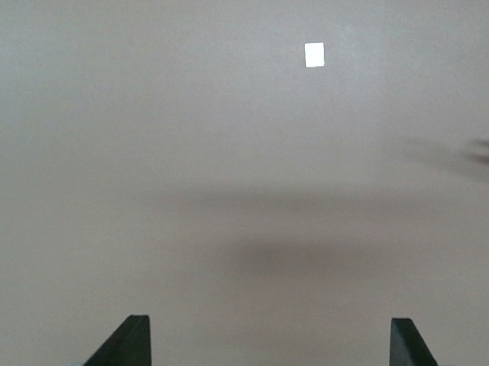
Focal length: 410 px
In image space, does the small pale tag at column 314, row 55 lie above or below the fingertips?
above
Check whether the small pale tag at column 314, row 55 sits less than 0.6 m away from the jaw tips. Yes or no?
yes
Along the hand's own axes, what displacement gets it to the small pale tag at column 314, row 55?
0.033 m right / 0.182 m up / 0.397 m forward
